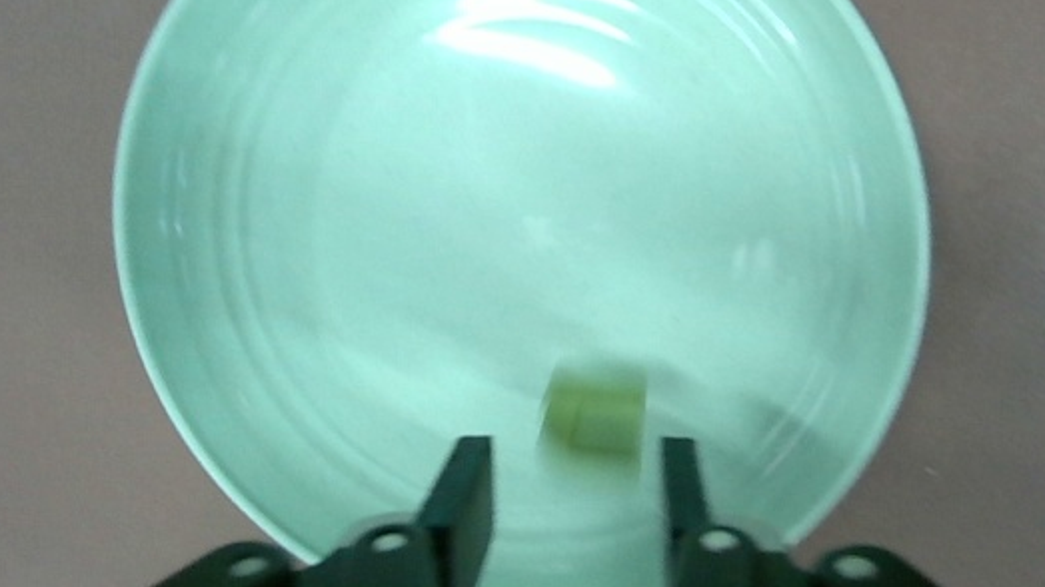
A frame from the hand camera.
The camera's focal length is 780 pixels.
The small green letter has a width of 2.6 cm.
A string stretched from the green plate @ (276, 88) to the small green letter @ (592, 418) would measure 12.0 cm.
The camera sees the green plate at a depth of 20.2 cm.
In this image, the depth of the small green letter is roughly 20.4 cm.
